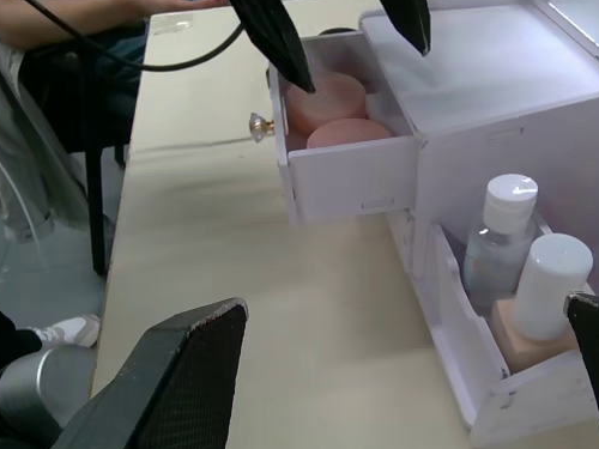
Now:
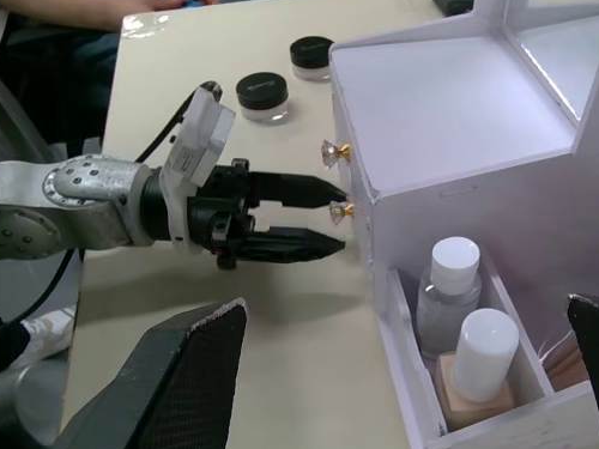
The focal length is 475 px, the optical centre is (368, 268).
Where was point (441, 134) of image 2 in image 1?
[484, 82]
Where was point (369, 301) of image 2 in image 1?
[403, 270]
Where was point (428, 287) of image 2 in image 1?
[481, 231]
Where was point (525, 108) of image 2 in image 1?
[567, 58]
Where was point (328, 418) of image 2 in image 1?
[370, 381]
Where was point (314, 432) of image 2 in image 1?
[355, 395]
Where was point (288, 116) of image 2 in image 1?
hidden
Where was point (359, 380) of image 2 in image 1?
[400, 343]
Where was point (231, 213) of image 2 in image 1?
moved
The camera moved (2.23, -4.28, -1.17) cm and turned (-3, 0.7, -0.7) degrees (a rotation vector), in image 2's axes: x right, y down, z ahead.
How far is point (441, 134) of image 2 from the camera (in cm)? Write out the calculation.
Match in image 1: (484, 82)
Lens distortion: small
Without the rotation = (484, 82) rotated by (3, -0.7, 0.7) degrees = (483, 55)
Disparity in y = 55 - 134 = -79 px
Pixels from centre = 55 - 268 = -213 px
Depth = (focal length * move down - pixels from centre * move ahead) / disparity = (475 * (-4.28) - (-213) * (-1.17)) / (-79) = (-2033 - 249.21) / (-79) = -2282.21 / (-79) = 28.9 cm
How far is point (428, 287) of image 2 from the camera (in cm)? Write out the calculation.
Match in image 1: (481, 231)
Lens distortion: small
Without the rotation = (481, 231) rotated by (3, -0.7, 0.7) degrees = (476, 207)
Disparity in y = 207 - 287 = -80 px
Pixels from centre = 207 - 268 = -61 px
Depth = (focal length * move down - pixels from centre * move ahead) / disparity = (475 * (-4.28) - (-61) * (-1.17)) / (-80) = (-2033 - 71.37) / (-80) = -2104.37 / (-80) = 26.3 cm
